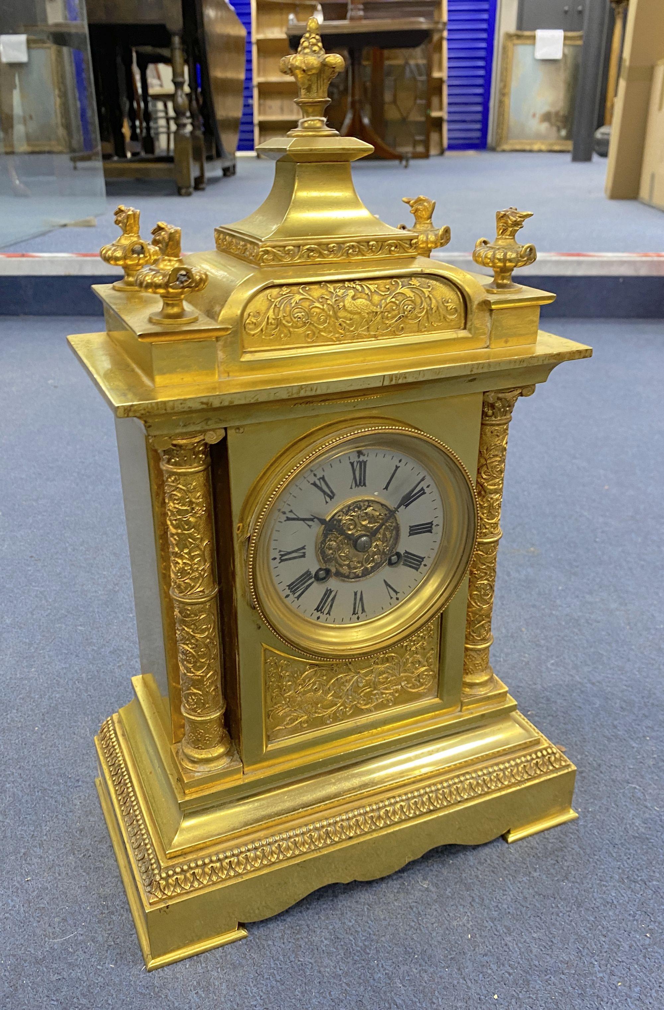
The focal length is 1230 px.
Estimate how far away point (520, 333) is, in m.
0.612
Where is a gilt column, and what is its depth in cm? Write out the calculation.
Pixel: (194, 598)
Endpoints: (185, 437), (206, 768)
Size in pixels = √((206 - 185)² + (768 - 437)²) = 332 px
Actual size ≈ 15.9 cm
Distance = focal length × actual size / size in pixels = 1230 × 15.9 / 332 = 58.9 cm
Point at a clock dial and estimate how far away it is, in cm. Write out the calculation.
Pixel: (358, 538)
Endpoints: (274, 631), (443, 445)
Size in pixels = √((443 - 274)² + (631 - 445)²) = 251 px
Actual size ≈ 12.6 cm
Distance = focal length × actual size / size in pixels = 1230 × 12.6 / 251 = 61.7 cm
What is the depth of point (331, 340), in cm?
57.5
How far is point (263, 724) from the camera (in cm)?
64.0
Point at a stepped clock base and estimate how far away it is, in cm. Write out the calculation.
Pixel: (327, 833)
Endpoints: (125, 882), (573, 769)
Size in pixels = √((573 - 125)² + (882 - 769)²) = 462 px
Actual size ≈ 24.7 cm
Distance = focal length × actual size / size in pixels = 1230 × 24.7 / 462 = 65.8 cm
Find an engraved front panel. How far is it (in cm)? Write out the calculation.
Pixel: (351, 312)
Endpoints: (244, 320), (462, 302)
Size in pixels = √((462 - 244)² + (320 - 302)²) = 219 px
Actual size ≈ 10.2 cm
Distance = focal length × actual size / size in pixels = 1230 × 10.2 / 219 = 57.3 cm
